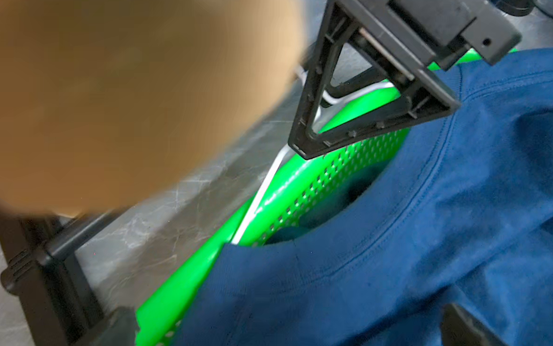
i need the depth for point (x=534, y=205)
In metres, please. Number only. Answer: 0.169
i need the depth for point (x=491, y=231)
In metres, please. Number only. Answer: 0.172
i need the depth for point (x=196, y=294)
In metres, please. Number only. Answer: 0.184
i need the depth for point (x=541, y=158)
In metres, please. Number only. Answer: 0.179
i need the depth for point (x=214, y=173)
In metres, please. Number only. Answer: 0.315
